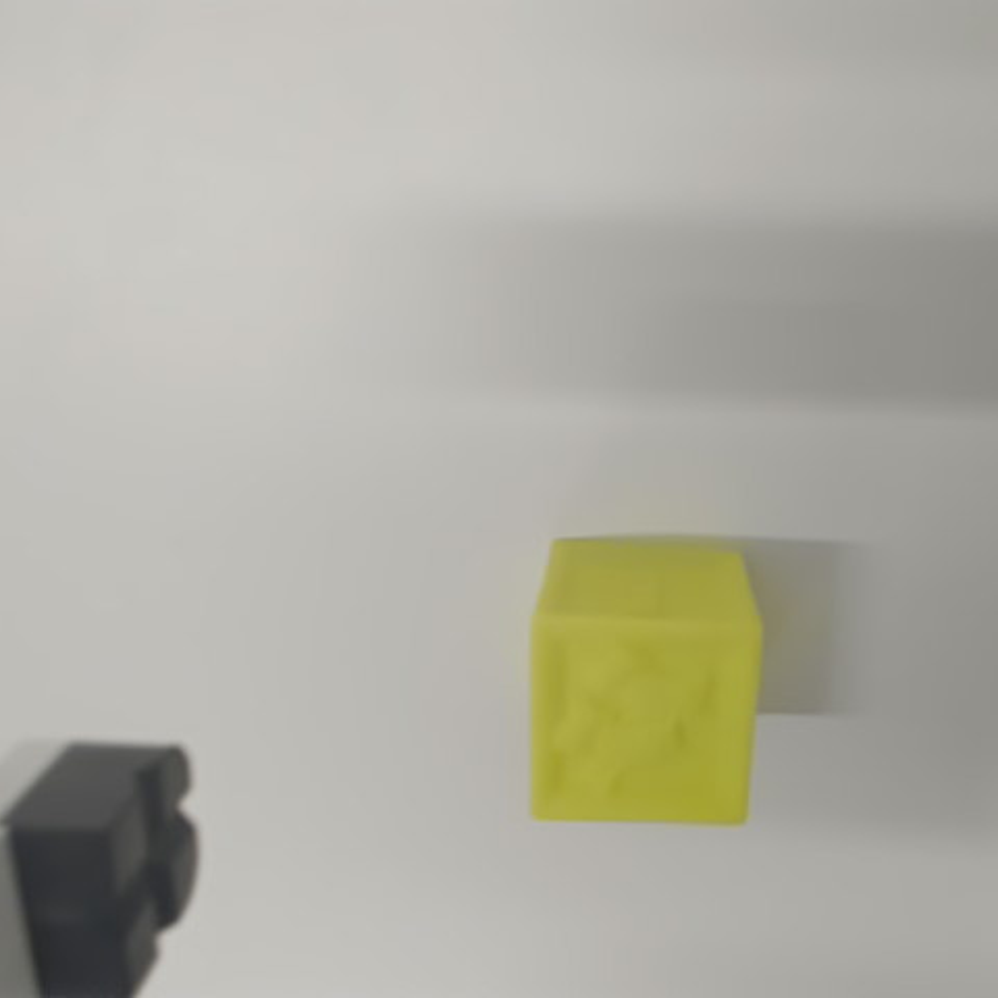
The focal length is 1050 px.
Q: To pick up the small yellow cube, how wide is it across? Reply in plain English.
A: The physical width of the small yellow cube comes out to 5.3 cm.
Q: how long is the small yellow cube
Reply in plain English.
A: A ruler laid along the small yellow cube would read about 7.5 cm.
Q: Depth estimate for the small yellow cube, please. Reply in plain English.
A: The range from the camera to the small yellow cube is 24.7 cm.
